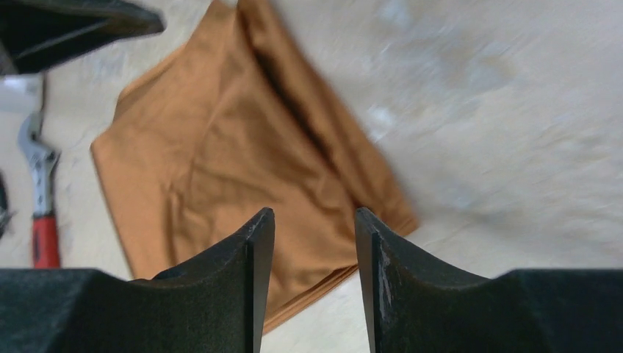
Measured along the approach axis, the fingertips are short of the cloth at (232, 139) by 10.6 cm.
